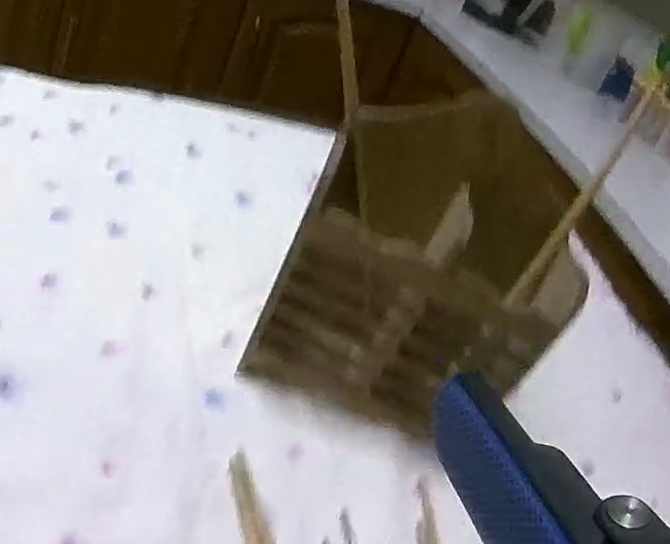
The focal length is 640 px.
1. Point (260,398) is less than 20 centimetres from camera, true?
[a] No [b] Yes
a
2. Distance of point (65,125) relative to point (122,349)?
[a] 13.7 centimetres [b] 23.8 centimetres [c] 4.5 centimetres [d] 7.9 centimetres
b
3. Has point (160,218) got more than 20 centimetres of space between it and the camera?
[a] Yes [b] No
a
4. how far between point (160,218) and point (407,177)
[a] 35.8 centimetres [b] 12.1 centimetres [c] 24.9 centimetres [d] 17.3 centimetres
d
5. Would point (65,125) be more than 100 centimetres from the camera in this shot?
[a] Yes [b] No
b
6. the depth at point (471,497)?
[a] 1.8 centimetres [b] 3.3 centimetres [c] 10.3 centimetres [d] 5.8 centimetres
c
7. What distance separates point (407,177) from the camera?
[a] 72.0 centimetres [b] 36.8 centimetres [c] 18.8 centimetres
b
